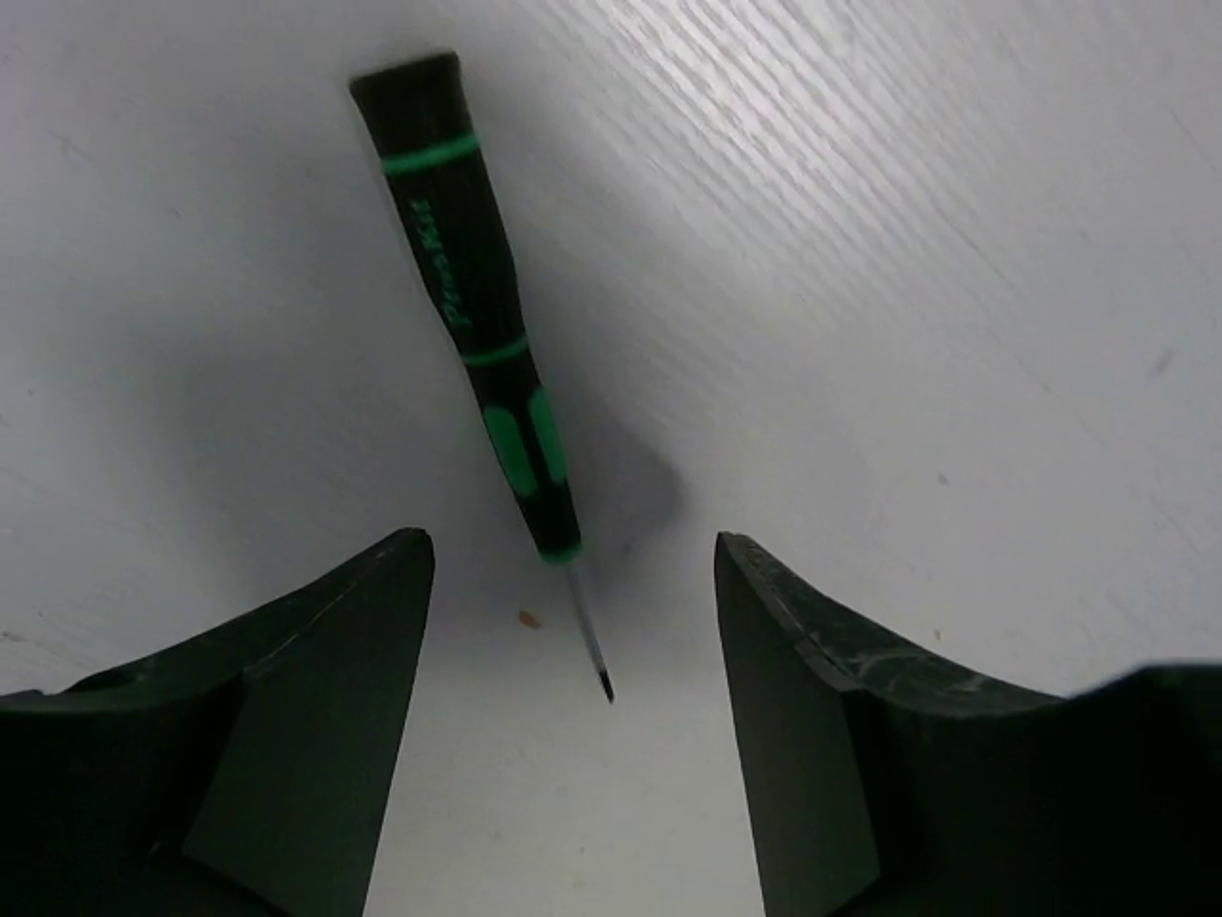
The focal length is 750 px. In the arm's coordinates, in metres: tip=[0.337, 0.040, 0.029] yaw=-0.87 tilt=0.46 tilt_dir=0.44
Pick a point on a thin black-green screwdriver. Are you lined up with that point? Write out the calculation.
Thin black-green screwdriver: at (413, 104)
Spot straight below the gripper: (565, 524)
Offset right in the picture: about -0.022 m
Offset up in the picture: about 0.081 m
Picture right, in the arm's axes = (cos(yaw), sin(yaw)) = (cos(-0.87), sin(-0.87)) = (0.645, -0.764)
Picture up, in the arm's axes = (-sin(yaw), cos(yaw)) = (0.764, 0.645)
Move = offset right * picture right + offset up * picture up = -0.022 * (0.645, -0.764) + 0.081 * (0.764, 0.645) = (0.048, 0.069) m
Goal = tip + move = (0.337, 0.040) + (0.048, 0.069) = (0.385, 0.109) m
Distance to move = sqrt(0.048^2 + 0.069^2) = 0.084 m
Lined up (within 0.02 m)? 0.084 >= 0.02, so no
